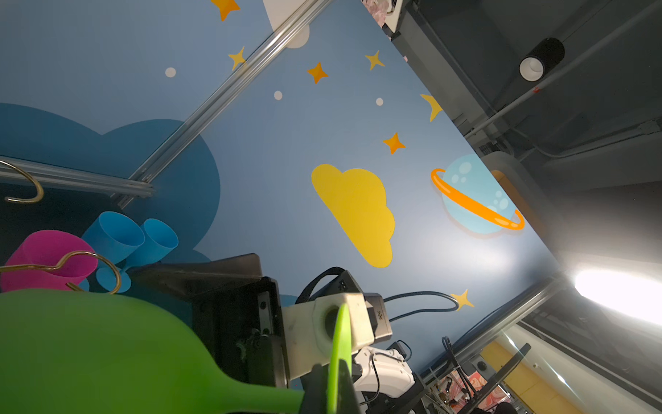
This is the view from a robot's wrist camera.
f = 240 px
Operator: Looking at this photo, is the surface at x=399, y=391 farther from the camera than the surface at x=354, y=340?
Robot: yep
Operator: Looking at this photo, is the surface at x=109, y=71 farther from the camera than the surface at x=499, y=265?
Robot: nope
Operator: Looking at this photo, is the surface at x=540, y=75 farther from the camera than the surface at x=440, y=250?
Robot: yep
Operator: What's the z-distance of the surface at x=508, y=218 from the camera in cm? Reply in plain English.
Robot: Around 73.8cm.
